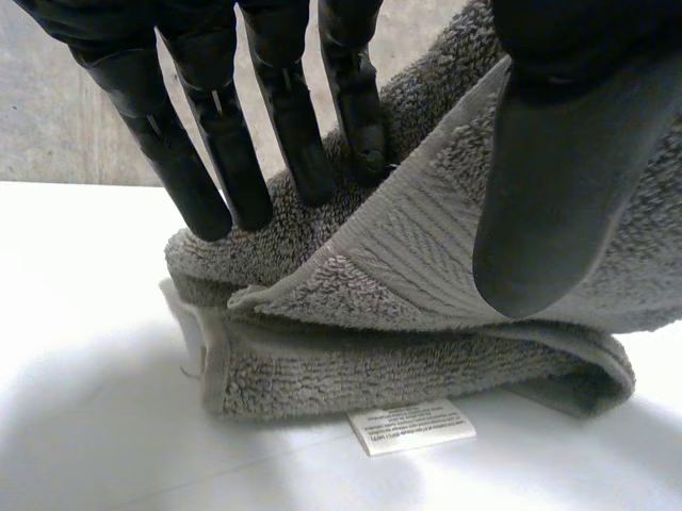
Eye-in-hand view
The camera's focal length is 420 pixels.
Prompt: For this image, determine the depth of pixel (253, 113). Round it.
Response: 0.63 m

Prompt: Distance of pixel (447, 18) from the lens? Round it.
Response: 0.75 m

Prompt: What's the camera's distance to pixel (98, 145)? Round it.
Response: 0.54 m

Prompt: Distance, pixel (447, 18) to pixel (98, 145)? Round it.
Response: 0.62 m

